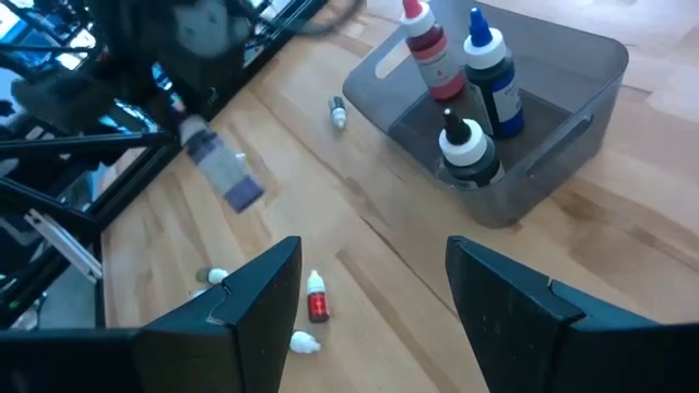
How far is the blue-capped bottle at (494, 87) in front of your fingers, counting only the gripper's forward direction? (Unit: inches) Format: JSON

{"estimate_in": 7.1}

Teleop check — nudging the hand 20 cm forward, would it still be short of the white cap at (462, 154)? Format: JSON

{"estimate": false}

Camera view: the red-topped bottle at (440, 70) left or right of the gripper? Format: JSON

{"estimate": "right"}

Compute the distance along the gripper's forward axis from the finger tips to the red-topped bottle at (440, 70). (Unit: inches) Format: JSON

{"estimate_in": 10.4}

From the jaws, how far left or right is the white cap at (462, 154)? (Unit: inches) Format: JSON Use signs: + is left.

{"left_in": -2.3}

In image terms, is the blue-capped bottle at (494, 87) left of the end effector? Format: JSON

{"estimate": false}

